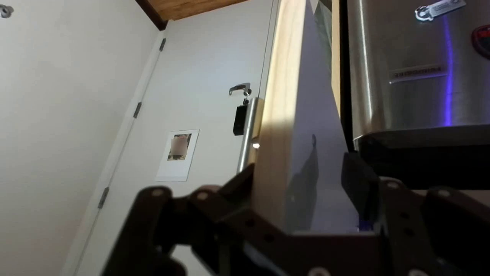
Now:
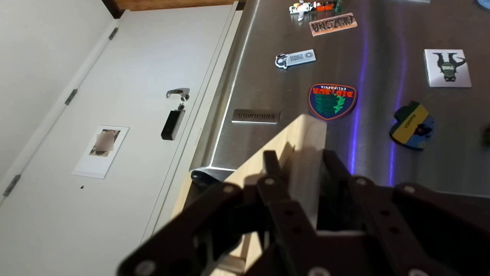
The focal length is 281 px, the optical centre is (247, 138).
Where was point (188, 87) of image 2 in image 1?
[248, 81]
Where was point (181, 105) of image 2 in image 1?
[246, 100]
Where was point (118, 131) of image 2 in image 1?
[189, 134]
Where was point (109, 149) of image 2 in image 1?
[185, 153]
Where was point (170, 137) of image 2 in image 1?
[242, 132]
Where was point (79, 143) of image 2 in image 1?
[155, 151]
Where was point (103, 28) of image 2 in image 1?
[152, 43]
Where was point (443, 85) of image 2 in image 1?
out of view
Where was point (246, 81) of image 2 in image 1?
[387, 41]
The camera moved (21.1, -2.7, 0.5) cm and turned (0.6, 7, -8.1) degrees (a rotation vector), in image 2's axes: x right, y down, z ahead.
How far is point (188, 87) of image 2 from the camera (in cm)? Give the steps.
Match in image 1: (248, 81)
Lens distortion: small
Corrected for the turn = (248, 81) rotated by (-0.6, -7, 8.1) degrees = (222, 82)
Shift in x = 222 - 188 = 34 px
Pixels from centre = 222 - 247 = -25 px
Depth = (focal length * move right - pixels from centre * move ahead) / shift = (281 * 21.1 - (-25) * 0.5) / 34 = (5929.1 - (-12.5)) / 34 = 5941.6 / 34 = 174.8 cm
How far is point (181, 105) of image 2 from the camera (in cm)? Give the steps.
Match in image 1: (246, 100)
Lens distortion: small
Corrected for the turn = (246, 100) rotated by (-0.6, -7, 8.1) degrees = (217, 101)
Shift in x = 217 - 181 = 36 px
Pixels from centre = 217 - 247 = -30 px
Depth = (focal length * move right - pixels from centre * move ahead) / shift = (281 * 21.1 - (-30) * 0.5) / 36 = (5929.1 - (-15)) / 36 = 5944.1 / 36 = 165.1 cm
